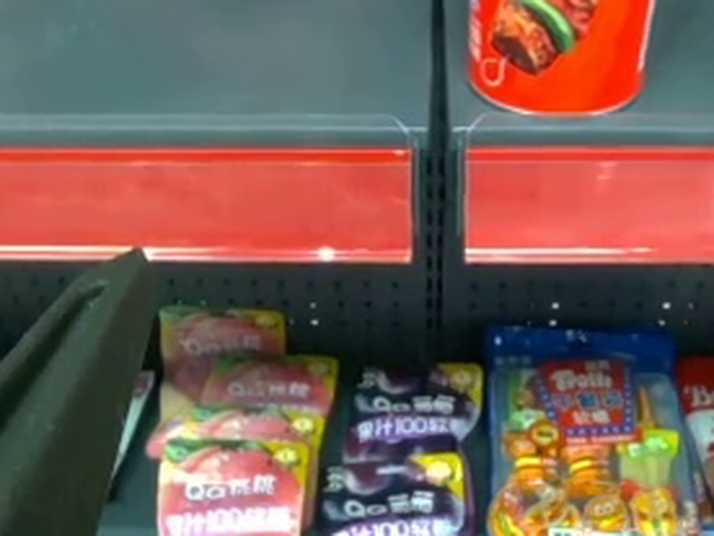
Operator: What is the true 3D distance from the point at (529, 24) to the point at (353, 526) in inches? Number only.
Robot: 17.3
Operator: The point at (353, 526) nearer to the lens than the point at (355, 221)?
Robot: no
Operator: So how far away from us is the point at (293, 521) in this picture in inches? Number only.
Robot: 24.0
